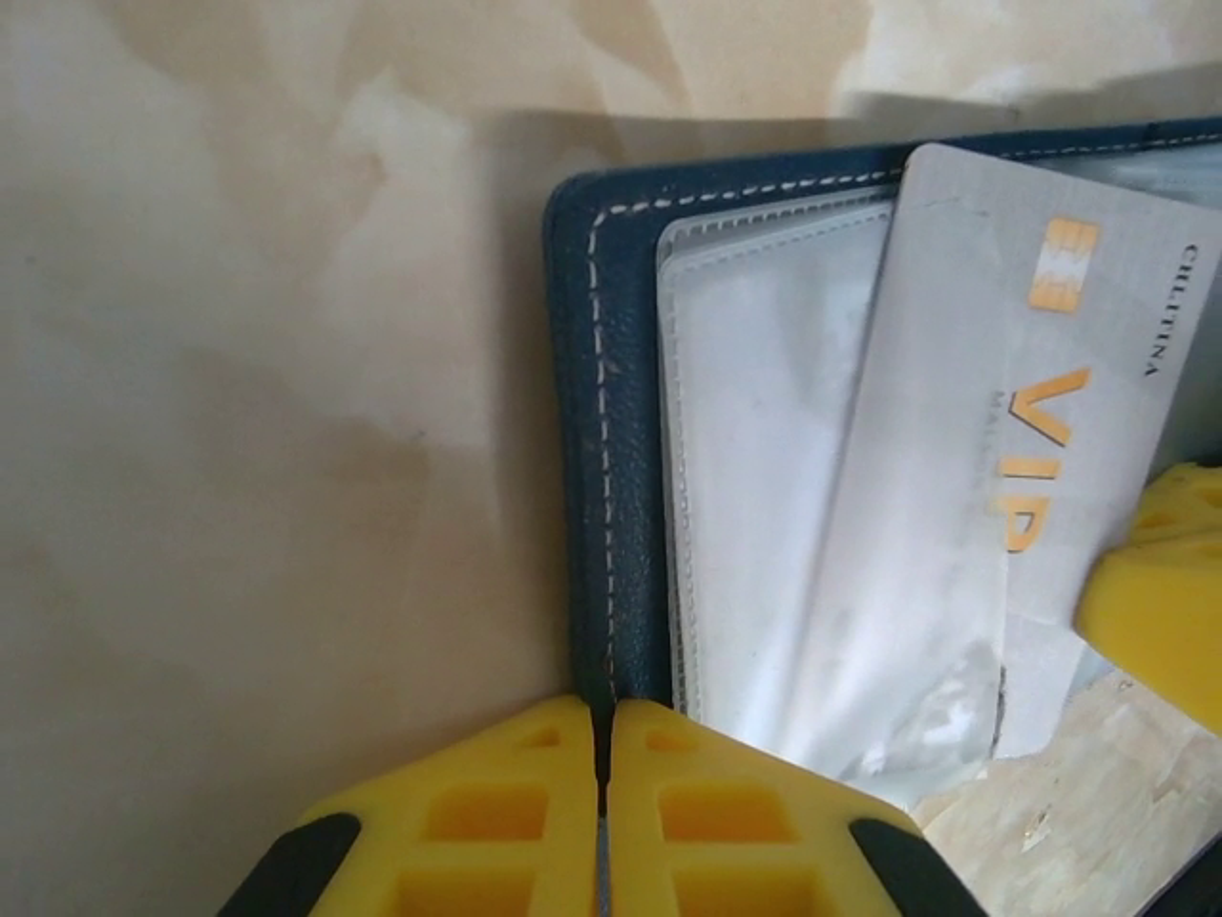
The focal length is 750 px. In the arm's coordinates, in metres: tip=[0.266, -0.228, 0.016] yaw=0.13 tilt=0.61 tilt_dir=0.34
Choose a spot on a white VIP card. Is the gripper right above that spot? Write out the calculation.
White VIP card: at (974, 480)
Spot straight below the gripper: (590, 725)
Error right in the image ≈ 0.050 m
Error up in the image ≈ 0.028 m
Image right, in the arm's axes = (cos(yaw), sin(yaw)) = (cos(0.13), sin(0.13)) = (0.992, 0.130)
Image up, in the arm's axes = (-sin(yaw), cos(yaw)) = (-0.130, 0.992)
Move = error right * image right + error up * image up = 0.050 * (0.992, 0.130) + 0.028 * (-0.130, 0.992) = (0.046, 0.034) m
New position = tip + move = (0.266, -0.228) + (0.046, 0.034) = (0.312, -0.194) m
Distance to move = sqrt(0.046^2 + 0.034^2) = 0.057 m
Lined up (within 0.02 m)? 0.057 >= 0.02, so no
